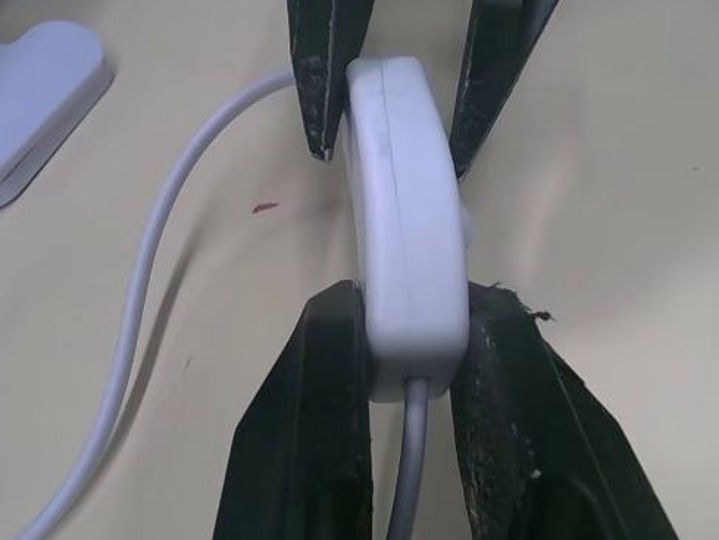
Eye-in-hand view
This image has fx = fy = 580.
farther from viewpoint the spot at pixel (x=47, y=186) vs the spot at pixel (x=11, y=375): The spot at pixel (x=47, y=186).
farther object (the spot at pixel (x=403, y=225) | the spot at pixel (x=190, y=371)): The spot at pixel (x=190, y=371).
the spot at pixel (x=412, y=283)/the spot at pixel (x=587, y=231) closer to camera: The spot at pixel (x=412, y=283).
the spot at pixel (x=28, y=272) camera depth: 155 millimeters.
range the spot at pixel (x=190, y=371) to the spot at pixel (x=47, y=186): 83 millimeters.
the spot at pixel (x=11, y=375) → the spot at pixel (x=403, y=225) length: 112 millimeters.
